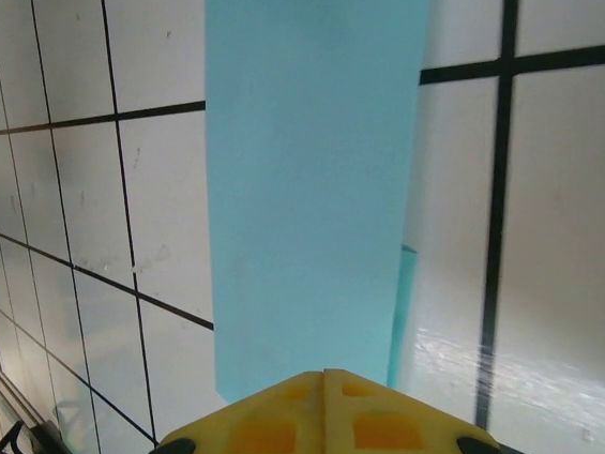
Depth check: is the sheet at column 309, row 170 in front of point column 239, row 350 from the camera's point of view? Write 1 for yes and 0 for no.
1
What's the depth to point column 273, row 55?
Approximately 14.7 centimeters.
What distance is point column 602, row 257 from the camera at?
Approximately 9.0 centimeters.
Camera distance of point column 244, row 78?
Approximately 15.8 centimeters.
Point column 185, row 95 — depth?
Approximately 18.4 centimeters.
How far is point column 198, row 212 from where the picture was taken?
Approximately 19.2 centimeters.
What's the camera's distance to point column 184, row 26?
Approximately 17.7 centimeters.
